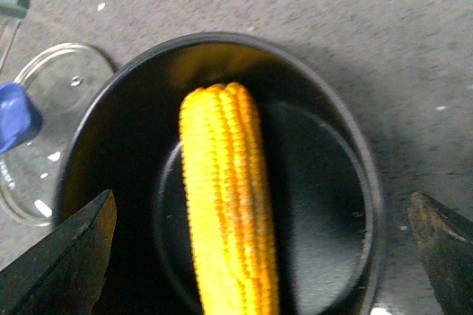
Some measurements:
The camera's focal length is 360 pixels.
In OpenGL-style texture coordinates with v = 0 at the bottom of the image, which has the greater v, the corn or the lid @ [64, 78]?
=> The lid.
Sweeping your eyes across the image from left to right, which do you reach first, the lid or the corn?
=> The lid.
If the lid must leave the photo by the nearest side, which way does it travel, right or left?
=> Left.
